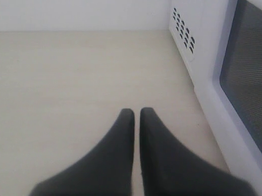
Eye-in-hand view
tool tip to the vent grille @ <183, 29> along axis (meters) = 0.388
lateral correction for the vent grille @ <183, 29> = right
